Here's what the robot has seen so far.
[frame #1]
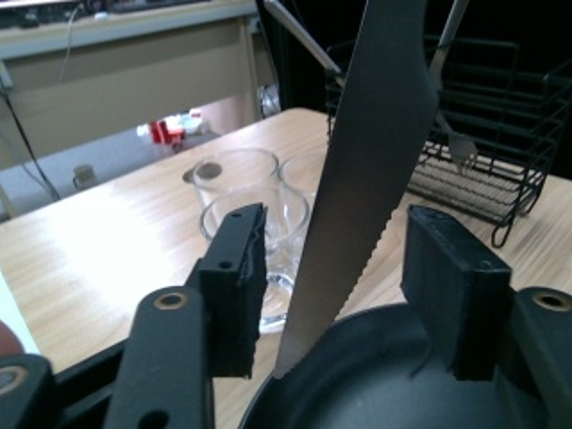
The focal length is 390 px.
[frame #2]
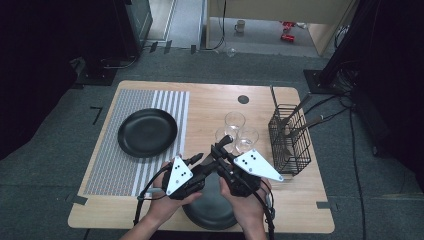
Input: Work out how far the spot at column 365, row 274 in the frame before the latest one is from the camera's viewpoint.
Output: Approx. 0.321 m.
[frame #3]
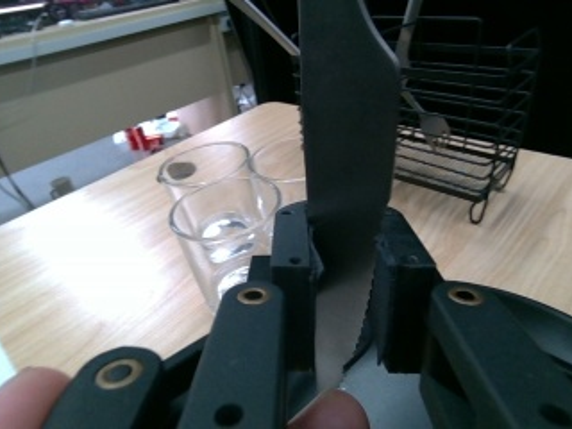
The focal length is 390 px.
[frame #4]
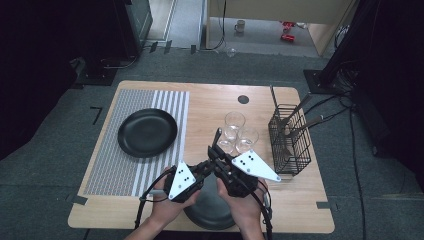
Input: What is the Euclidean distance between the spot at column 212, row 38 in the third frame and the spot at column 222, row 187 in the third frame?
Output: Approx. 1.751 m.
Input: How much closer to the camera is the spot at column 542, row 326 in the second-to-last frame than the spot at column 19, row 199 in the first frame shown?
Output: 1.634 m.
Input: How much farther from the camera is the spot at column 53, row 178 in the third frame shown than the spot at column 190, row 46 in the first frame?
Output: 0.461 m.
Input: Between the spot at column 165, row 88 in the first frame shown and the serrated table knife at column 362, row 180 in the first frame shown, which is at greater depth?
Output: The spot at column 165, row 88 in the first frame shown.
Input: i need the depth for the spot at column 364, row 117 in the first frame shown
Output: Approx. 0.080 m.
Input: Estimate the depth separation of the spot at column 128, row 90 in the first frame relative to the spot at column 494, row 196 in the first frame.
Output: Approx. 1.189 m.
